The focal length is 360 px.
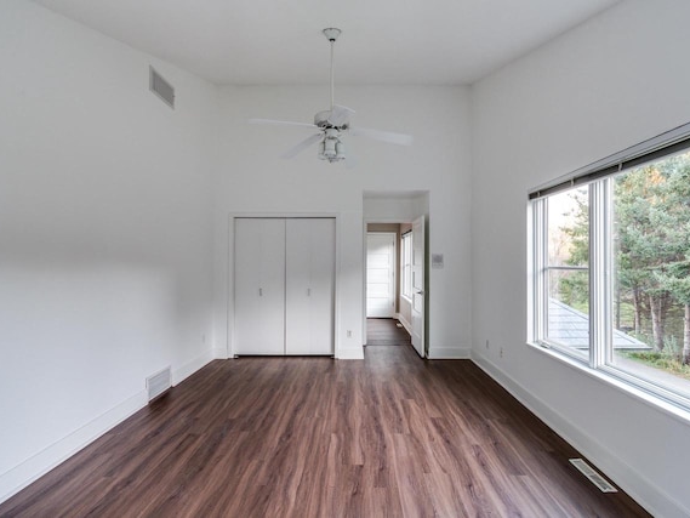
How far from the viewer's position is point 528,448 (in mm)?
2602

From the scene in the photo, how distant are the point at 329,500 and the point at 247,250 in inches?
140

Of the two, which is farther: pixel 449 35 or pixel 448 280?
pixel 448 280

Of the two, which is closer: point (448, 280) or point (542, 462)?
point (542, 462)

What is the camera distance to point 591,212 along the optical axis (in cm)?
258

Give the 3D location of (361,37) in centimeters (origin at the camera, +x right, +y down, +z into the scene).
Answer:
(17, -217, 349)

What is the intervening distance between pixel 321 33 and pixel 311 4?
458 mm

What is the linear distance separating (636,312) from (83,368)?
154 inches

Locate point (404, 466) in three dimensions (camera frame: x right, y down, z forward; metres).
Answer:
(0.40, 1.39, 2.39)

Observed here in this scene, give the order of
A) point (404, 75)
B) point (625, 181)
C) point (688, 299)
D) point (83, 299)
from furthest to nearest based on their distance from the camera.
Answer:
1. point (404, 75)
2. point (83, 299)
3. point (625, 181)
4. point (688, 299)

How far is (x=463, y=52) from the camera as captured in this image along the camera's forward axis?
3.79m

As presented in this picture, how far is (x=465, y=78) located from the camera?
449 cm

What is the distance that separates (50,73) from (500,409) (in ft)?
14.6

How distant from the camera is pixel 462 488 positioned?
85.1 inches

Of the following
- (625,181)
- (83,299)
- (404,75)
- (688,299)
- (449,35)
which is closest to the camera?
(688,299)

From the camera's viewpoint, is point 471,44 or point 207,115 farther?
point 207,115

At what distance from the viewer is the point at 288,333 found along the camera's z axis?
505cm

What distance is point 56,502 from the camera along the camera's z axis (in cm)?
211

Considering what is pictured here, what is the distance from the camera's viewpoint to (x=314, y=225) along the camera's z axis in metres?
5.00

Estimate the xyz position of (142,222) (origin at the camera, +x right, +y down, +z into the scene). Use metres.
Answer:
(-1.91, -0.34, 3.44)

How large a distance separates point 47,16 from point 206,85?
2.21 metres

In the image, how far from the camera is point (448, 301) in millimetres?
4882

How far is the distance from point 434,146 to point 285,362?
11.7ft
